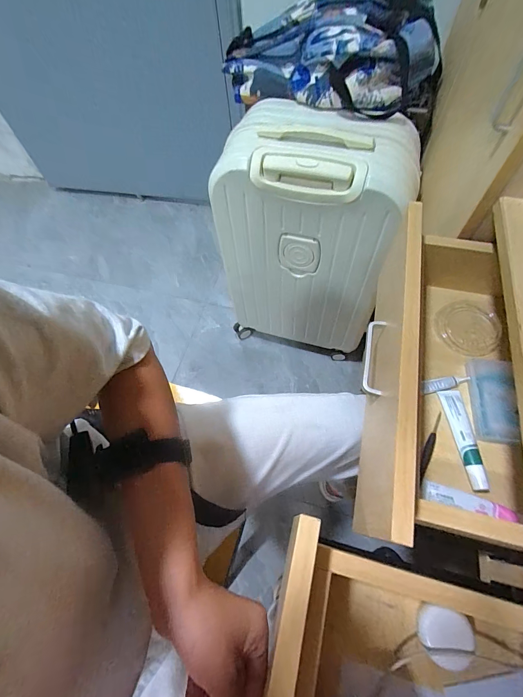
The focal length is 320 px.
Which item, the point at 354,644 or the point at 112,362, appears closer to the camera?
the point at 112,362

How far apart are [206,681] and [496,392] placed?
1.383 ft

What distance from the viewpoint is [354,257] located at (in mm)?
692

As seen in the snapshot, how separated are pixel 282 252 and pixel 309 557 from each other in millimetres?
634

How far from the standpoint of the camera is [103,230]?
144.7cm

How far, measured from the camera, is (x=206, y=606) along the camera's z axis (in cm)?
25.1

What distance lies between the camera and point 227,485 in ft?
1.419

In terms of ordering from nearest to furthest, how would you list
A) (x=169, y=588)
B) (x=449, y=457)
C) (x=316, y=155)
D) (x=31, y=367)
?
(x=31, y=367) < (x=169, y=588) < (x=449, y=457) < (x=316, y=155)

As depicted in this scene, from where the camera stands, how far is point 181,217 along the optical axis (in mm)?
1506

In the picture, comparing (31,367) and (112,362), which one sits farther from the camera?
(112,362)

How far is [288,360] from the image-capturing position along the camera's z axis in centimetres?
112.0

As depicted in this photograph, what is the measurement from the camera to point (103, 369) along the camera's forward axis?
26.3cm

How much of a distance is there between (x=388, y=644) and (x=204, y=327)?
1001 mm

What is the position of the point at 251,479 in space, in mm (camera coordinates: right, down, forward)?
(-14, 184, 445)

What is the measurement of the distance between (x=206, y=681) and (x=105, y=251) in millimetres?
1568

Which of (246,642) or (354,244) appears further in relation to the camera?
(354,244)

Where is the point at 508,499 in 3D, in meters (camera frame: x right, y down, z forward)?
(0.274, 0.168, 0.351)

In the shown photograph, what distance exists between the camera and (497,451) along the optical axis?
1.230 feet

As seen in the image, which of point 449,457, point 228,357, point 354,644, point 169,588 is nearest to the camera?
point 169,588

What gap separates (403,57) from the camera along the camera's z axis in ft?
1.923

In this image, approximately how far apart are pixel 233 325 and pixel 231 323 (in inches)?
0.45

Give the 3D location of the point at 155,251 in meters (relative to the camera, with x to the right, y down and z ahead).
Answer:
(-0.465, -0.429, 1.389)

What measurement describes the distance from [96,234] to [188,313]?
0.676m
